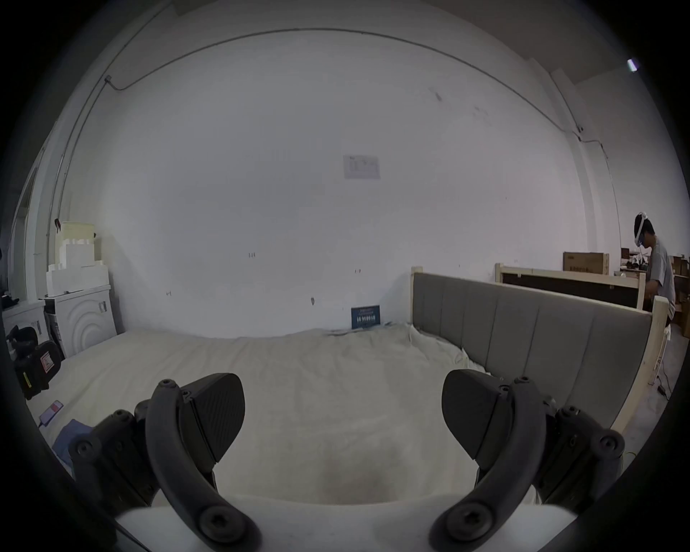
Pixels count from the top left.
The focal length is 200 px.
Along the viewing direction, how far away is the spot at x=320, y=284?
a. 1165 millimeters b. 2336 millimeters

a

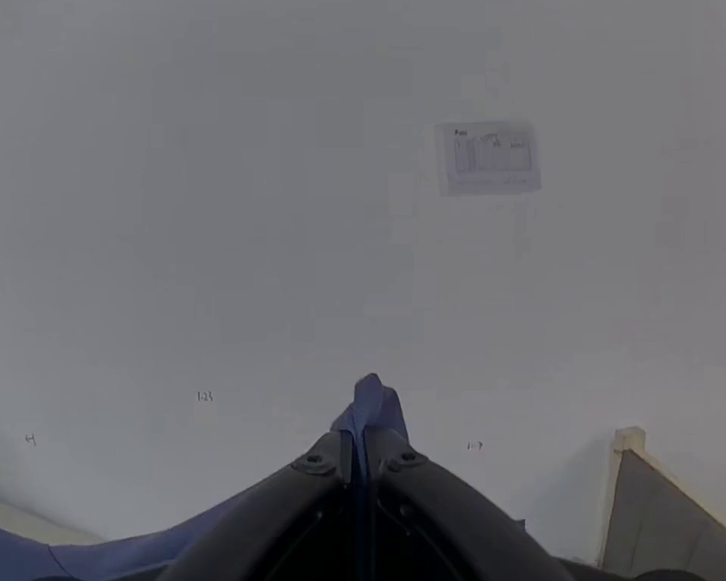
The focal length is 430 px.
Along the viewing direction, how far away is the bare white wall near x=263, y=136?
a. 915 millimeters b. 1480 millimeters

a

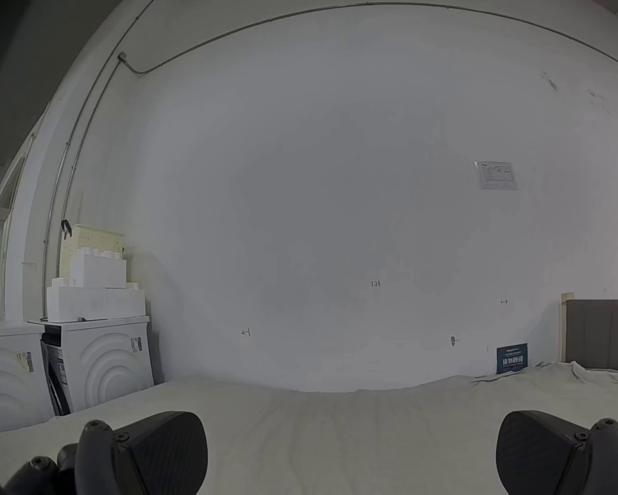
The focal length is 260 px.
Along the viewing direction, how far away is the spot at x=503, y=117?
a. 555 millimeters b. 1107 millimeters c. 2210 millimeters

b

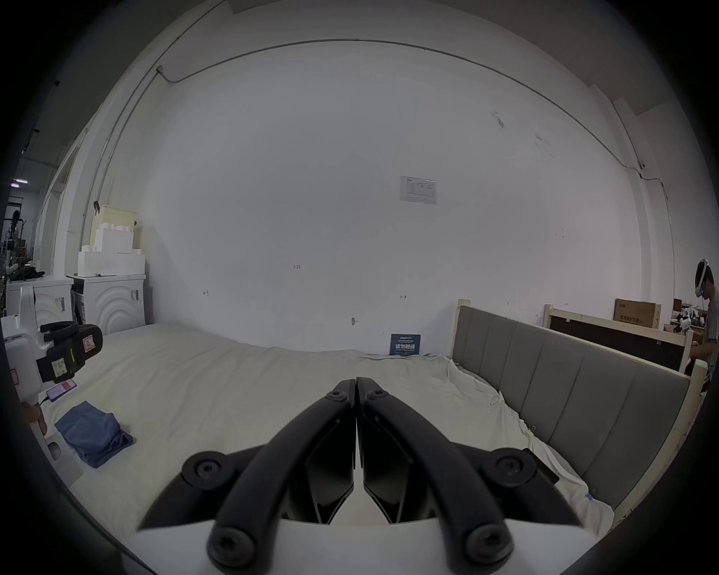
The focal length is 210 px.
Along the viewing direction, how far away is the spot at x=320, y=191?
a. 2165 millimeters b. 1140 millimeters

b

